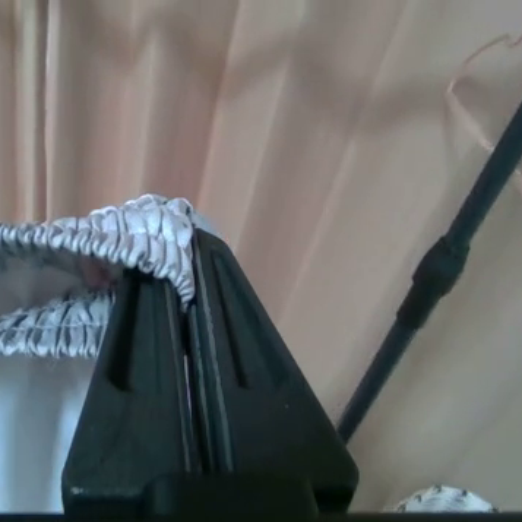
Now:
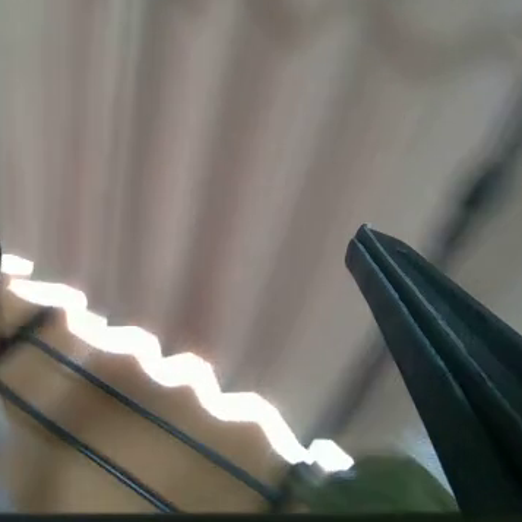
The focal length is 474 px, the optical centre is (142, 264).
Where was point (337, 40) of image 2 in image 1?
[272, 87]
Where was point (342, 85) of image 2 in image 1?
[281, 132]
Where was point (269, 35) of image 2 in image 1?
[202, 83]
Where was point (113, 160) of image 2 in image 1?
[48, 211]
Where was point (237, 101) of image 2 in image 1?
[174, 150]
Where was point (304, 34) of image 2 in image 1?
[238, 81]
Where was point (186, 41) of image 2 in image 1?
[115, 90]
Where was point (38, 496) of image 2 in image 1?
out of view
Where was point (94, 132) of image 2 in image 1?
[25, 184]
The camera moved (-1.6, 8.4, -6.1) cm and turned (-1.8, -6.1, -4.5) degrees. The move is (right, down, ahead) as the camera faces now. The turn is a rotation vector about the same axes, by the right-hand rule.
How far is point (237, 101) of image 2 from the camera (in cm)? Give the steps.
Match in image 1: (174, 150)
Lens distortion: small
Without the rotation = (174, 150) rotated by (1.8, 6.1, 4.5) degrees = (235, 137)
Disparity in y = 137 - 101 = 36 px
Pixels from centre = 137 - 264 = -127 px
Depth = (focal length * move down - pixels from centre * move ahead) / disparity = (474 * 8.4 - (-127) * (-6.1)) / 36 = (3981.6 - 774.7) / 36 = 3206.9 / 36 = 89.1 cm
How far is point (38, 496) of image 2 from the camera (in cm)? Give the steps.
Match in image 1: out of view, so can't triangulate
Depth ≈ 100.4 cm
